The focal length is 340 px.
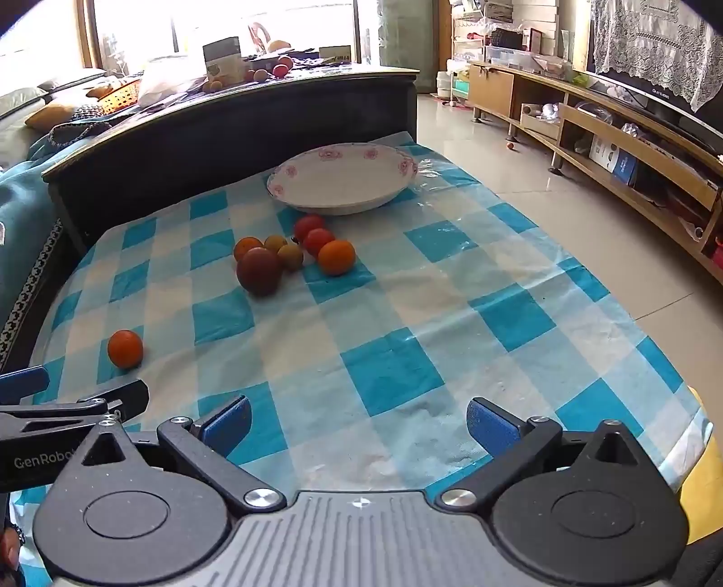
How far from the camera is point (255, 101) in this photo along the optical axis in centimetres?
37.7

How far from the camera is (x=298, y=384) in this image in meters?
0.226

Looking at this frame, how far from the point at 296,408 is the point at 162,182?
42.8 centimetres

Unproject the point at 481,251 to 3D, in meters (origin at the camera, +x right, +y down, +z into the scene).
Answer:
(0.114, -0.065, 0.303)

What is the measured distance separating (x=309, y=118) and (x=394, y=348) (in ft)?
1.231

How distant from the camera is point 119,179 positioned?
390 millimetres

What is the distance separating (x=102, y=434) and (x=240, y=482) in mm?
46

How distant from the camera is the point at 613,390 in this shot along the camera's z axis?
192mm

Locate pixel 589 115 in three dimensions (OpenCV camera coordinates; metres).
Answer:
(0.765, -0.685, 0.777)

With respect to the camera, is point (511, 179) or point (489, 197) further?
point (511, 179)

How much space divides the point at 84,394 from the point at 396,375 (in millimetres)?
273

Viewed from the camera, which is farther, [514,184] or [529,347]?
[514,184]

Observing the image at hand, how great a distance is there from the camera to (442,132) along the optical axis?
1499mm

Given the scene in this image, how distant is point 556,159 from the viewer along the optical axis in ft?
3.487

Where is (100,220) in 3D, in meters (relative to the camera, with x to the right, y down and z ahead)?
(-0.448, -0.169, 0.426)

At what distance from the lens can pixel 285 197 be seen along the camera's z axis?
372mm

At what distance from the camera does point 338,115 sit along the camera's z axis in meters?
0.429

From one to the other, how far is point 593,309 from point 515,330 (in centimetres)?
8.6

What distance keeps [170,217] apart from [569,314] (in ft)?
1.608

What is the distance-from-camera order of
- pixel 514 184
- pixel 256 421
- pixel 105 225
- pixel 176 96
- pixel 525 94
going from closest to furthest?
pixel 256 421 → pixel 105 225 → pixel 176 96 → pixel 514 184 → pixel 525 94

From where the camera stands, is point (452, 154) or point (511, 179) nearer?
point (511, 179)

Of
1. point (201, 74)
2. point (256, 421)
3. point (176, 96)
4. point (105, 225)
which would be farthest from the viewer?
point (201, 74)

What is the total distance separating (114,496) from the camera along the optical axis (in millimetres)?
44
